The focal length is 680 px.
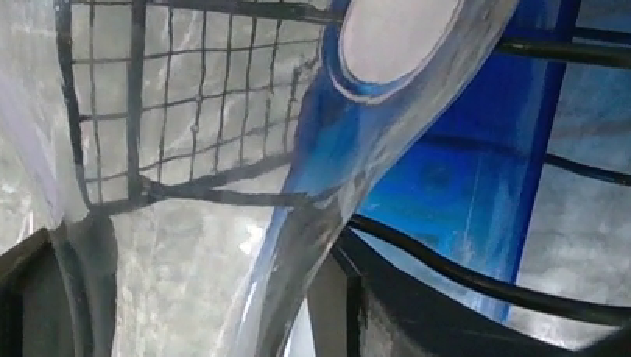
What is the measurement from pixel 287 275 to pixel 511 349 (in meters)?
0.036

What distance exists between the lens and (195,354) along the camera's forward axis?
10.5 centimetres

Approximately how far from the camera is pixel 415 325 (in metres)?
0.085

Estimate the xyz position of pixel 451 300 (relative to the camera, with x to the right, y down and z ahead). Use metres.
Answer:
(0.018, 0.016, 0.097)

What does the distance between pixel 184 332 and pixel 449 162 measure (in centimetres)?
14.9

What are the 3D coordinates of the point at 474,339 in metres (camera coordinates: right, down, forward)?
(0.017, 0.018, 0.079)

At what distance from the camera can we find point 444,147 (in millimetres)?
234

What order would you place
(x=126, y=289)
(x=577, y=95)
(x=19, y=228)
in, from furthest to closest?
(x=19, y=228) → (x=577, y=95) → (x=126, y=289)

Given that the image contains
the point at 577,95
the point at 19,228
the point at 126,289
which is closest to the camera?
the point at 126,289

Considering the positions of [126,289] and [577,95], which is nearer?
[126,289]

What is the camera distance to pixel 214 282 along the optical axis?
10.0 centimetres

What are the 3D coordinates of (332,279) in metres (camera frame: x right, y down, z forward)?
(0.002, 0.016, 0.108)

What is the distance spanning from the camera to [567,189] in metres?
0.231

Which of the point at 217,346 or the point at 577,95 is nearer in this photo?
the point at 217,346

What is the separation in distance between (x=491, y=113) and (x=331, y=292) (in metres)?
0.142

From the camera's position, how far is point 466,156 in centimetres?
23.4

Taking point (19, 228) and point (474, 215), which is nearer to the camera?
point (474, 215)

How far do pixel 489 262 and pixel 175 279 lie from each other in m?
0.164

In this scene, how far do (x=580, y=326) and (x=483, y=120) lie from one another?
0.245 ft

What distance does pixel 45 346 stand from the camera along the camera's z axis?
101 millimetres

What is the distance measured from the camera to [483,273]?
9.58 inches

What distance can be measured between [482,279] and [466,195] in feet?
0.100

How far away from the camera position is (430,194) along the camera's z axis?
237mm
